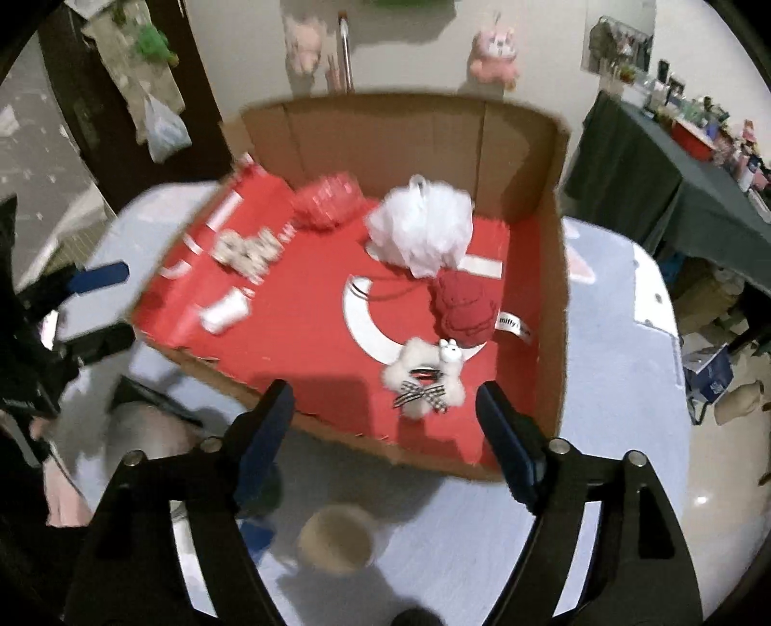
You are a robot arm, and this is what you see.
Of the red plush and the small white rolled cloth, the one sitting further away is the small white rolled cloth.
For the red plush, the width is 50 mm.
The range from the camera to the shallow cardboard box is 180 mm.
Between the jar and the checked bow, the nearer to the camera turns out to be the jar.
